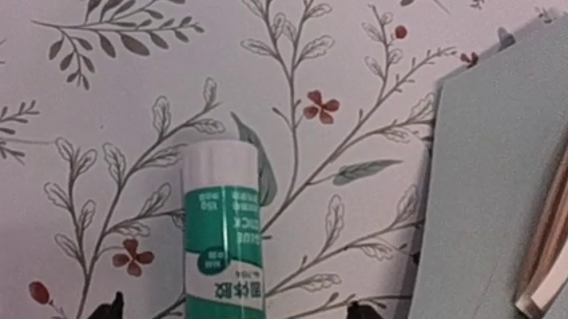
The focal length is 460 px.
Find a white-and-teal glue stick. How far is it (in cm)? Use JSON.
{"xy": [223, 278], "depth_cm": 11.6}
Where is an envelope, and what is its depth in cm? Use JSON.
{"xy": [492, 223], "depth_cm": 15.4}
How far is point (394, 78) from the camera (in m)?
0.18
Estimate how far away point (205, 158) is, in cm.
13.4
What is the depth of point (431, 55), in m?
0.19
